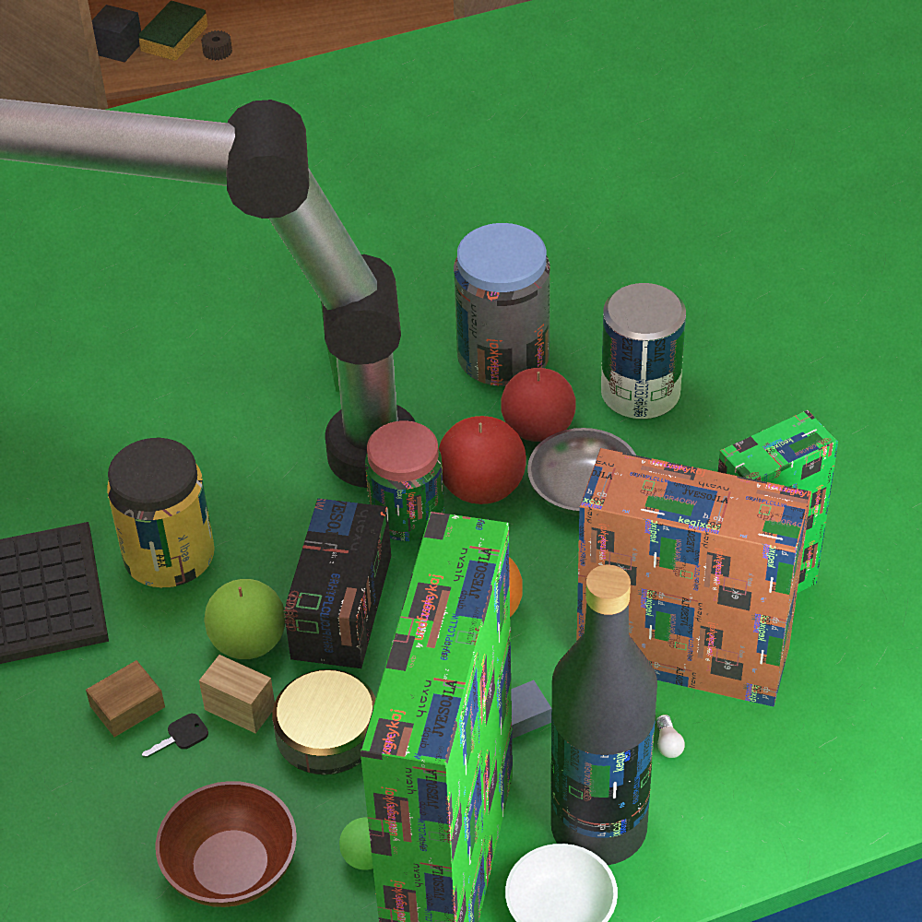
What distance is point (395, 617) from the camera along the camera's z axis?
1804mm

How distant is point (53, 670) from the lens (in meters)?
1.776

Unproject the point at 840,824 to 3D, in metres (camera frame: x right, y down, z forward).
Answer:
(0.297, 0.285, 1.653)

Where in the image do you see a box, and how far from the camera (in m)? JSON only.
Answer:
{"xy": [338, 584], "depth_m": 1.744}

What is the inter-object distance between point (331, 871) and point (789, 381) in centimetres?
66.3

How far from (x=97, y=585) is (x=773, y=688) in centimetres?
58.1

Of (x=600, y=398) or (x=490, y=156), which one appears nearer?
(x=600, y=398)

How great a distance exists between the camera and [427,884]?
4.726ft

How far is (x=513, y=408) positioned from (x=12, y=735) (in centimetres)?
52.4

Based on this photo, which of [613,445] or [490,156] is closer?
[613,445]

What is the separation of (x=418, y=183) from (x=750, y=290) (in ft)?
1.214

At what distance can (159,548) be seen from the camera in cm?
178.7

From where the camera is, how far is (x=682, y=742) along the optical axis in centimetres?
168.9

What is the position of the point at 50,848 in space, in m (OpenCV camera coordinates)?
(-0.322, 0.304, 1.658)

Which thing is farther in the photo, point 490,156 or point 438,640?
point 490,156

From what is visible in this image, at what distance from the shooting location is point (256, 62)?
10.436 feet

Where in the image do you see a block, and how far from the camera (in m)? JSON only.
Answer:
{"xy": [125, 698], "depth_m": 1.722}

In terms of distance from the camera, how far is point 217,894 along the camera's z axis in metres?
1.620

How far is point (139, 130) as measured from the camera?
1678 mm
